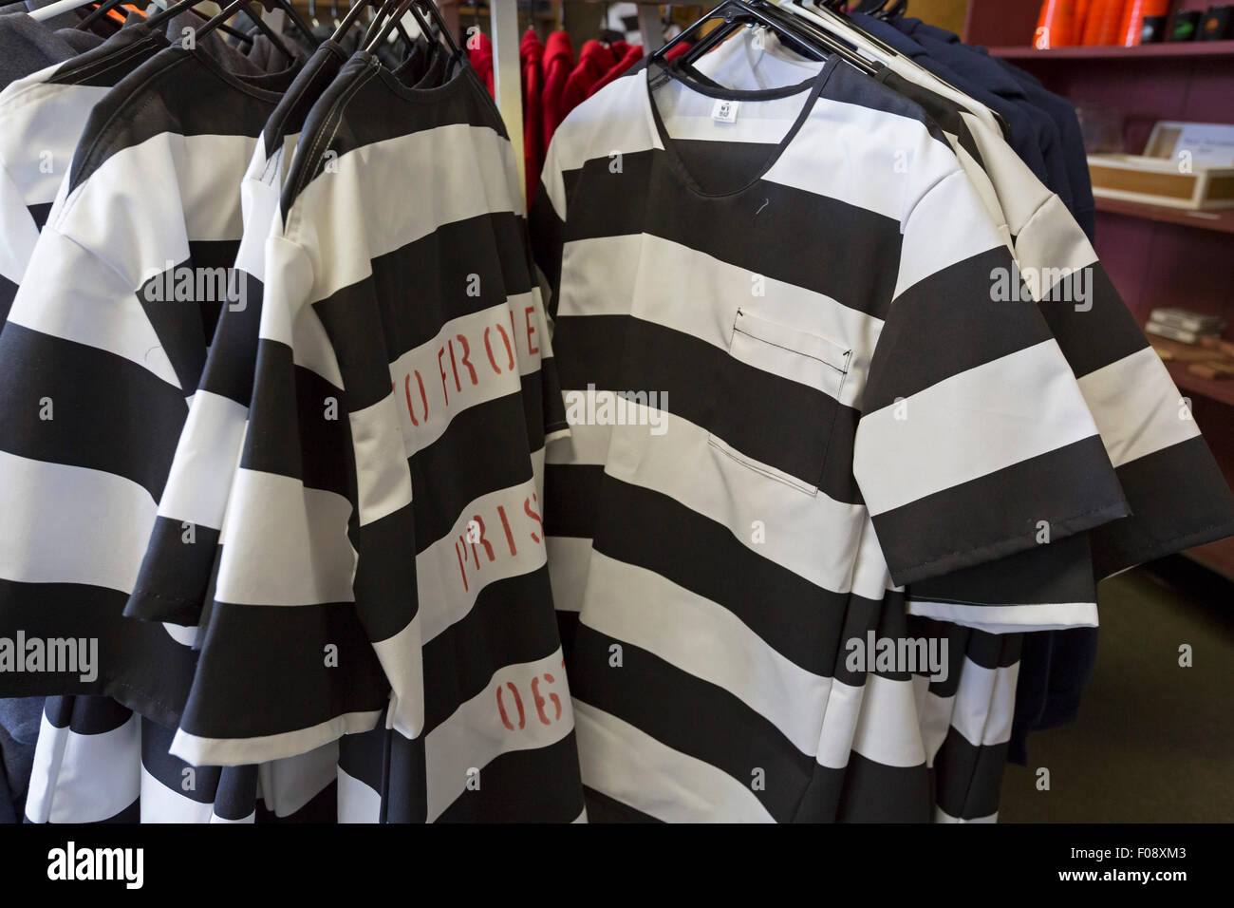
Is the short sleeve at 973,407 nearer the camera than the crew neckline at 728,94, or is it the reverse?

the short sleeve

Is the spot at pixel 713,361 nearer the camera than the spot at pixel 1141,435, or is it the reverse?

the spot at pixel 1141,435

Is the spot at pixel 59,336 nearer the camera than the spot at pixel 690,557, or is it the reverse?

the spot at pixel 59,336

Distance between the crew neckline at 728,94 and the short sleeve at 973,407 please
Use centimeters. No need to be exact.

~35 cm

What's the distance between the spot at pixel 1141,435 and the spot at pixel 59,336 in centimeters? No need to be exact.

~77 cm

